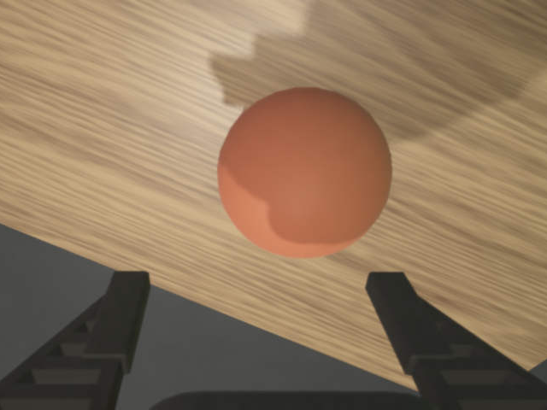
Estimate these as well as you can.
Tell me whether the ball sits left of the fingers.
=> Nope.
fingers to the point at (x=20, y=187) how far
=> About 17.6 cm.
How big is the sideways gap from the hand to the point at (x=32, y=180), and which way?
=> Left by 12.1 cm.
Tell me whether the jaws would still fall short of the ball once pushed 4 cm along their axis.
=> Nope.
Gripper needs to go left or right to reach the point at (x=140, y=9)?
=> Left.
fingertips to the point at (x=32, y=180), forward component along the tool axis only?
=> About 11.3 cm.
